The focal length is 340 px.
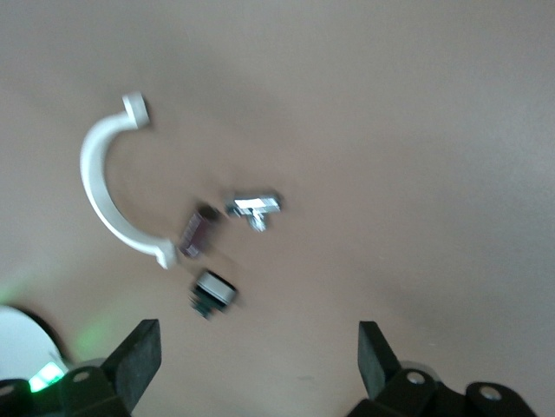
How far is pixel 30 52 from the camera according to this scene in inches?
14.61

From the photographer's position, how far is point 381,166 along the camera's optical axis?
0.327 meters

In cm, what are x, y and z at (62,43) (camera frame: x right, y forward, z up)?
(-23.3, 35.8, 18.1)

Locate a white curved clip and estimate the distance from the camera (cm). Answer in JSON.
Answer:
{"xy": [95, 182], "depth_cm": 40.3}

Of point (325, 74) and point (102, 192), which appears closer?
point (325, 74)

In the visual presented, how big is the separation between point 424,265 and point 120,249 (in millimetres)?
381

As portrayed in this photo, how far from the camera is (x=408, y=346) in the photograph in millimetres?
400

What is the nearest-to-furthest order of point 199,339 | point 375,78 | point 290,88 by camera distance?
point 375,78, point 290,88, point 199,339

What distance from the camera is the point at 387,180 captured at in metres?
0.331

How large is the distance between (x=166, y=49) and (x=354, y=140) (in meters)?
0.208

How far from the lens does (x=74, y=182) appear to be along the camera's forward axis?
42.7cm

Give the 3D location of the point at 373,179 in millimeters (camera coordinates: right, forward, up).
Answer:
(92, 334, 33)

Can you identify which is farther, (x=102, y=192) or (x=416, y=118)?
(x=102, y=192)

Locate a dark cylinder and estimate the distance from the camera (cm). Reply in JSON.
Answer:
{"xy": [195, 233], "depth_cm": 38.0}

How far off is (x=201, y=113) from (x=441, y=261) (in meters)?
0.295

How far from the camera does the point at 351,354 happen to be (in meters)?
0.425

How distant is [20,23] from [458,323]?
22.81 inches

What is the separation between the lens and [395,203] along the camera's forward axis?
338 millimetres

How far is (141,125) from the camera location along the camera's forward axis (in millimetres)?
370
